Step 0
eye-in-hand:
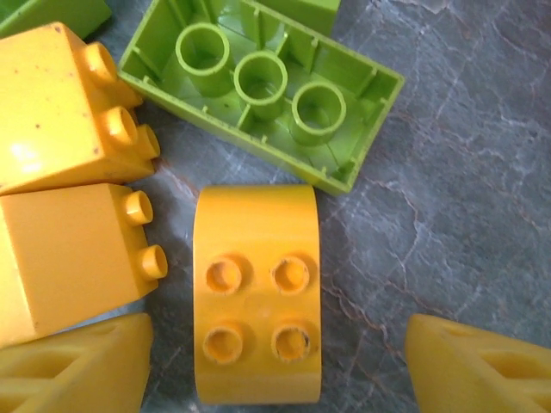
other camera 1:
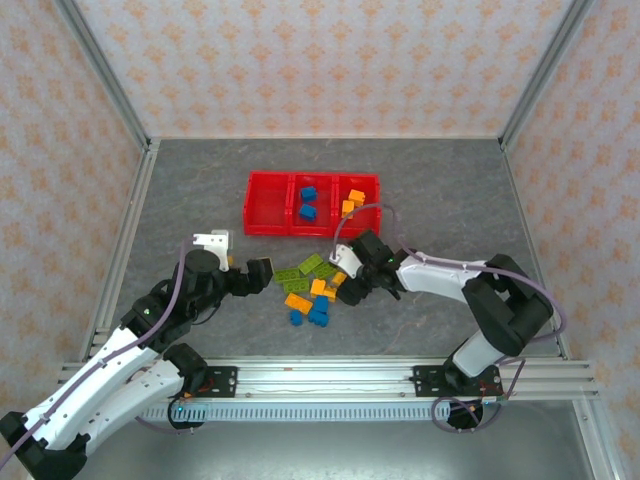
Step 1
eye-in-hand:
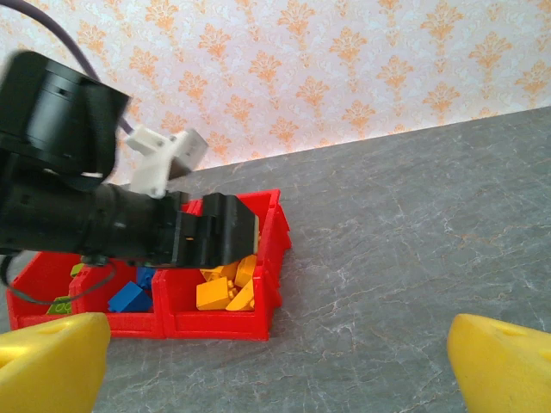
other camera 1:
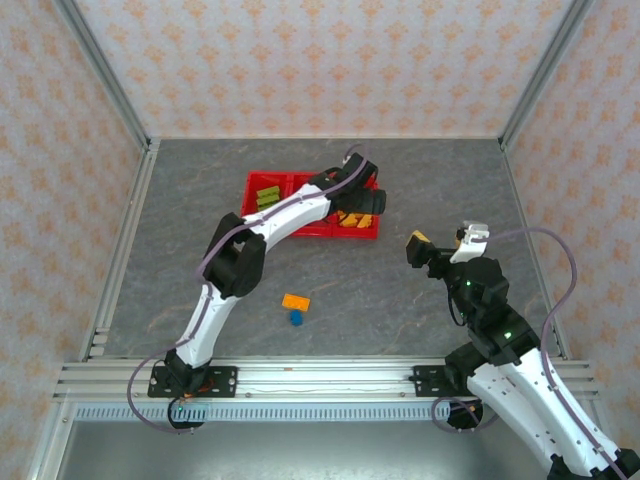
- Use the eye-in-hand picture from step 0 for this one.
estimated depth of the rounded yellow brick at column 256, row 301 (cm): 8
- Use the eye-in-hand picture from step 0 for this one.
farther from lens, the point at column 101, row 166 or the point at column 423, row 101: point at column 423, row 101
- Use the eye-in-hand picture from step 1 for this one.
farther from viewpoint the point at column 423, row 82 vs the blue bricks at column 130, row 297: point at column 423, row 82
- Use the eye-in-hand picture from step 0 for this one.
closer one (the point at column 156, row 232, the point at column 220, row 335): point at column 220, row 335
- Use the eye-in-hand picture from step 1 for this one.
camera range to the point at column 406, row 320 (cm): 34
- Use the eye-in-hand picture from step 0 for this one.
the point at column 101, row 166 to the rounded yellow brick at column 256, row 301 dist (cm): 5
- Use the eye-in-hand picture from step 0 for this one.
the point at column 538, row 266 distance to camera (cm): 10
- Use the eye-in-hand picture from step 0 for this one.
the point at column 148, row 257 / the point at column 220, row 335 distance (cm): 3
